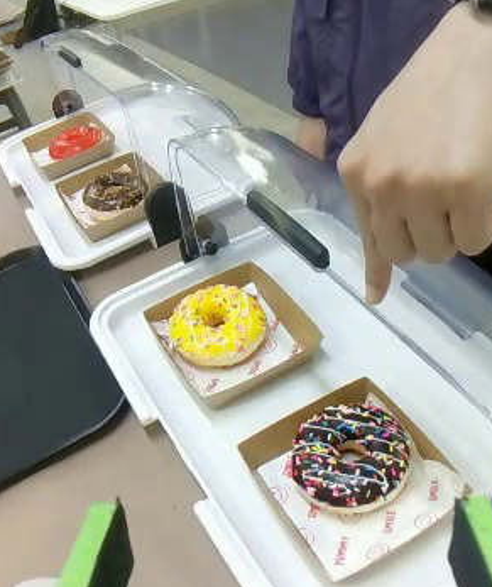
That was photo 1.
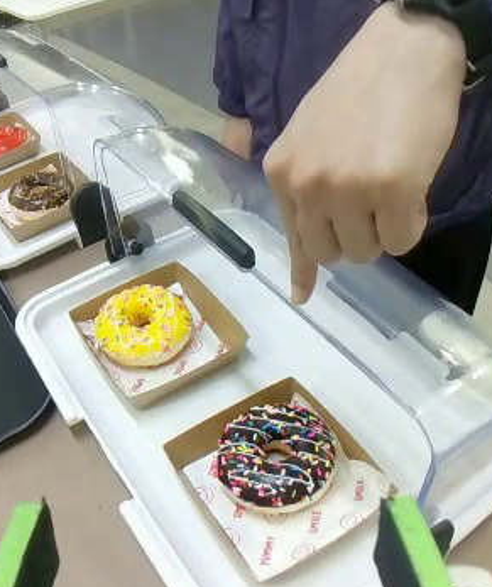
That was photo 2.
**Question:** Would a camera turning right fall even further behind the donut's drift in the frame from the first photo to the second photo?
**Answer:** yes

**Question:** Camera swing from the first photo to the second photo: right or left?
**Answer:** right

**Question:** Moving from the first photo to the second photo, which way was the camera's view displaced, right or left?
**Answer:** right

